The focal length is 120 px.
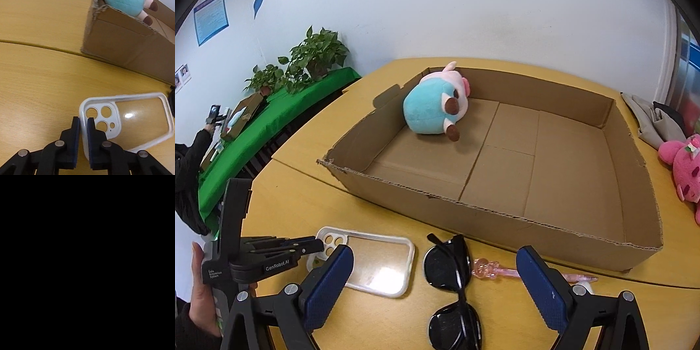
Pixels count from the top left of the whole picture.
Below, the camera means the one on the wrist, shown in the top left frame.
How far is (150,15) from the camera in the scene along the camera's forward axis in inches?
13.03

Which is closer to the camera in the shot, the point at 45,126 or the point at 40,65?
the point at 45,126

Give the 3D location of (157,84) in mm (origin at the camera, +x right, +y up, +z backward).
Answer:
(123, 5, -184)

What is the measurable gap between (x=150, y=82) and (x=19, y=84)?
19.5cm

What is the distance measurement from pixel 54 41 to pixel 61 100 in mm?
96

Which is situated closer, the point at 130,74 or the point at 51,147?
the point at 51,147

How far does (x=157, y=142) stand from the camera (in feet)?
0.458

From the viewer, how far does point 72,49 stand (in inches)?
6.64

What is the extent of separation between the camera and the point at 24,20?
17.8cm

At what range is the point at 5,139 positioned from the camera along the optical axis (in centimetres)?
9.5

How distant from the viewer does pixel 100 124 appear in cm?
13.3

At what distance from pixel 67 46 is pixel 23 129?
130 millimetres

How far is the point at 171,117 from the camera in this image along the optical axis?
16.3 centimetres

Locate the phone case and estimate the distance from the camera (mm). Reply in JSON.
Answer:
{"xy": [125, 119], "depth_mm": 142}

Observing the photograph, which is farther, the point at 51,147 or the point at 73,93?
the point at 73,93

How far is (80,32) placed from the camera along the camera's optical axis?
191 millimetres

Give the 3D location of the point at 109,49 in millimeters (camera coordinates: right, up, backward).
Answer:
(29, 50, -150)

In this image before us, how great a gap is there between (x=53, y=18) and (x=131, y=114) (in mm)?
214
